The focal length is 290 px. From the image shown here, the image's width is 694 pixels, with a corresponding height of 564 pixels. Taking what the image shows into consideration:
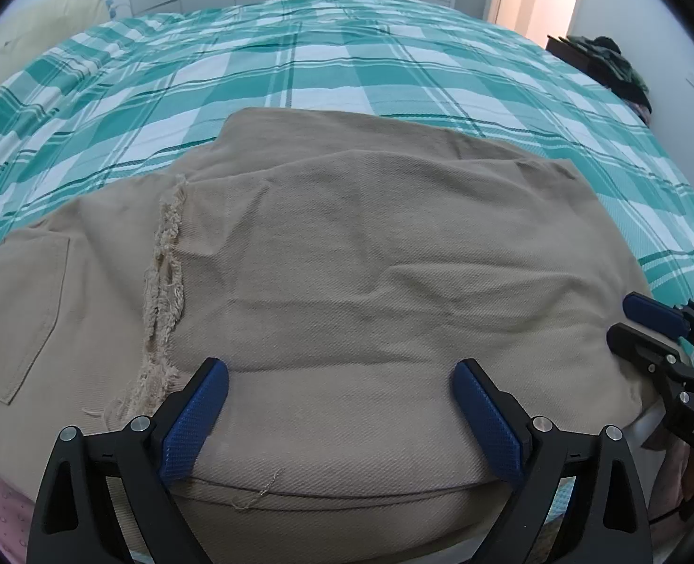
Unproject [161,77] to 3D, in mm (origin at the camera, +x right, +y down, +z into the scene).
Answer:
(-290, -326, 304)

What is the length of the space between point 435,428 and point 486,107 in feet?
1.056

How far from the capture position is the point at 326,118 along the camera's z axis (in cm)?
18.7

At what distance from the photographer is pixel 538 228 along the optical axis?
0.472 feet

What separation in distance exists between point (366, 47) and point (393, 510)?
1.670ft

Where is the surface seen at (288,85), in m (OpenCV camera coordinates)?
(-0.062, -0.217, 0.263)

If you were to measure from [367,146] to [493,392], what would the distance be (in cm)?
16.5

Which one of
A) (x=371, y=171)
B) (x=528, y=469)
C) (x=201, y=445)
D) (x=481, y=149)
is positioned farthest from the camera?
(x=481, y=149)

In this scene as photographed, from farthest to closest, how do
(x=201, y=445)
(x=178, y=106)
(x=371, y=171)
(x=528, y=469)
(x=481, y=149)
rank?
(x=178, y=106), (x=481, y=149), (x=371, y=171), (x=201, y=445), (x=528, y=469)

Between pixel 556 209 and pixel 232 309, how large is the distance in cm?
20.5

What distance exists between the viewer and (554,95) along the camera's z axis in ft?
1.102

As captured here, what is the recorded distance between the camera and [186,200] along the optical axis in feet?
0.458

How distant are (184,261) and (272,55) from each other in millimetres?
369

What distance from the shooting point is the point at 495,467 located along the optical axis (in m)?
0.067

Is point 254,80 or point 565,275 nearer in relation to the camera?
point 565,275

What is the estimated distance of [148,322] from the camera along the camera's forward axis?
0.371 feet

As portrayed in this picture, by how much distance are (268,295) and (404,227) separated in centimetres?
7.1

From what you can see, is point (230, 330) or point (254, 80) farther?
point (254, 80)

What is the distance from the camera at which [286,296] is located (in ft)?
0.400

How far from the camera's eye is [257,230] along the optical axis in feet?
0.443

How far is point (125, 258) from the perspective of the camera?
13.3 centimetres

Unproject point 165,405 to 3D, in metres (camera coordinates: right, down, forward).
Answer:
(-0.057, 0.039, 0.073)

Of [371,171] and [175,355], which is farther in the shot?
[371,171]
